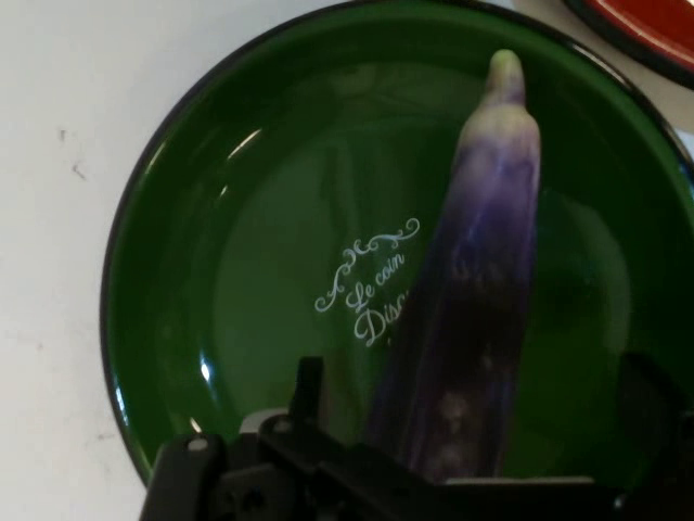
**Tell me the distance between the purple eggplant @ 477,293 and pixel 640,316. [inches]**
2.3 in

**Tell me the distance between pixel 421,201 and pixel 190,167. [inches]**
3.7 in

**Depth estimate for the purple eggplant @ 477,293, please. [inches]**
8.4 in

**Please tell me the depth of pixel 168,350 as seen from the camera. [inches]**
10.8 in

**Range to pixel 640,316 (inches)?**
8.8 in

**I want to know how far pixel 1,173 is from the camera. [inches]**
12.6 in

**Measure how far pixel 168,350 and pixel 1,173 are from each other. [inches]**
5.1 in

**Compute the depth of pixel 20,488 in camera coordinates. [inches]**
12.4 in

